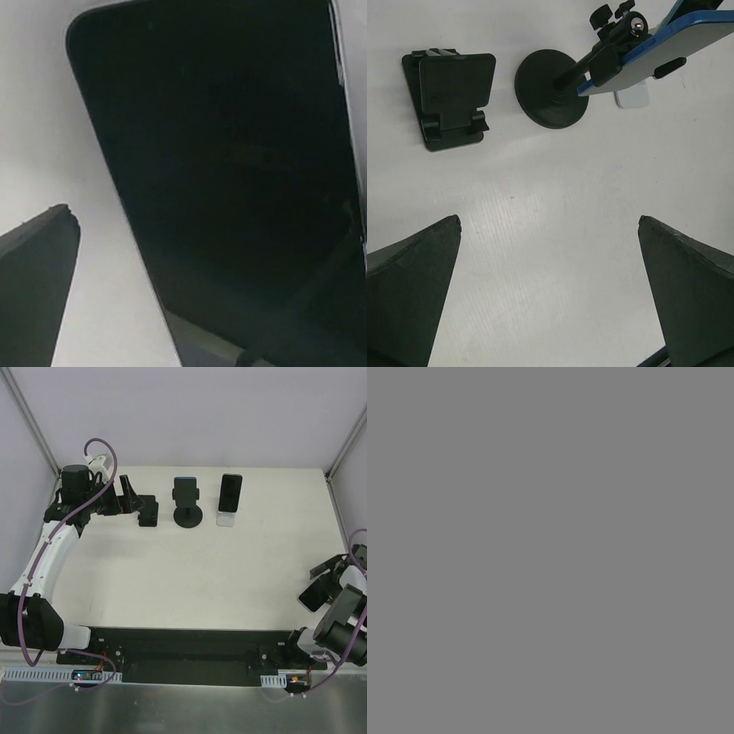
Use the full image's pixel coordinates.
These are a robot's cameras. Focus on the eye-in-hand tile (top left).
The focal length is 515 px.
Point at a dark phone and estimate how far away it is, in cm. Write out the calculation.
Position in the image: (229, 183)
Edge pixels: (127, 217), (356, 175)
Size in pixels = sqrt((356 - 127)^2 + (217 - 175)^2) = 233 px
Physical size ≈ 7.1 cm
Depth = focal length * physical size / size in pixels = 515 * 7.1 / 233 = 15.7 cm
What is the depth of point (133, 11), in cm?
12.8
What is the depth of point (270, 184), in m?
0.145
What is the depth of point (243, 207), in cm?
15.1
